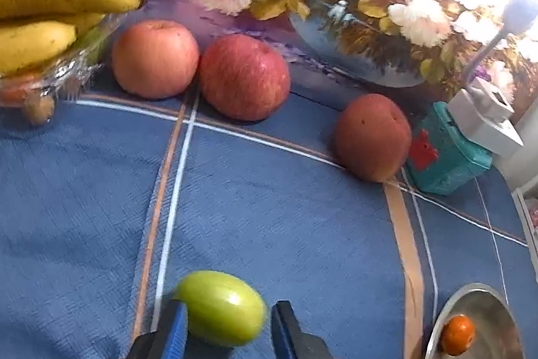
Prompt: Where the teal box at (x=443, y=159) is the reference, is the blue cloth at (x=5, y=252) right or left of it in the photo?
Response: left

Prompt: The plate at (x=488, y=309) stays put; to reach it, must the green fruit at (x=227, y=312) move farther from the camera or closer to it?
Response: farther

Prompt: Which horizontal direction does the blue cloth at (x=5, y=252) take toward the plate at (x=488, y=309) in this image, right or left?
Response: right

